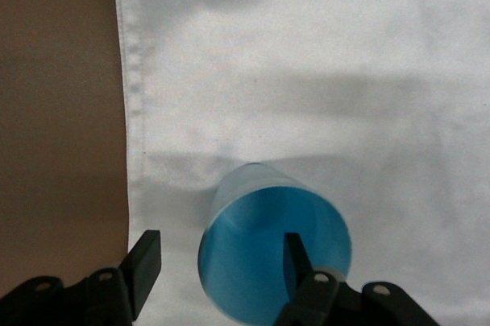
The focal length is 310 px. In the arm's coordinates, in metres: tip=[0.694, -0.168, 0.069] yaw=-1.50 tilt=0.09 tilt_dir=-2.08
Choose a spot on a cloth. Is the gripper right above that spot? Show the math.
Cloth: pixel (332, 62)
Where the gripper would land: (220, 209)
Error right in the picture ≈ 0.082 m
Error up in the picture ≈ 0.104 m
Picture right, in the arm's axes = (cos(yaw), sin(yaw)) = (cos(-1.50), sin(-1.50)) = (0.071, -0.997)
Picture up, in the arm's axes = (-sin(yaw), cos(yaw)) = (0.997, 0.071)
Move = error right × picture right + error up × picture up = 0.082 × (0.071, -0.997) + 0.104 × (0.997, 0.071) = (0.110, -0.074) m
Goal = tip + move = (0.694, -0.168) + (0.110, -0.074) = (0.804, -0.242) m
Distance to move = √(0.110² + (-0.074)²) = 0.133 m
Lined up (within 0.02 m)? 0.133 ≥ 0.02, so no
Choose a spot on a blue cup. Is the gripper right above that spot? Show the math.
Blue cup: pixel (260, 204)
Where the gripper would land: (220, 209)
Error right in the picture ≈ 0.029 m
Error up in the picture ≈ 0.003 m
Picture right, in the arm's axes = (cos(yaw), sin(yaw)) = (cos(-1.50), sin(-1.50)) = (0.071, -0.997)
Picture up, in the arm's axes = (-sin(yaw), cos(yaw)) = (0.997, 0.071)
Move = error right × picture right + error up × picture up = 0.029 × (0.071, -0.997) + 0.003 × (0.997, 0.071) = (0.005, -0.029) m
Goal = tip + move = (0.694, -0.168) + (0.005, -0.029) = (0.699, -0.197) m
Distance to move = √(0.005² + (-0.029)²) = 0.029 m
Lined up (within 0.02 m)? 0.029 ≥ 0.02, so no
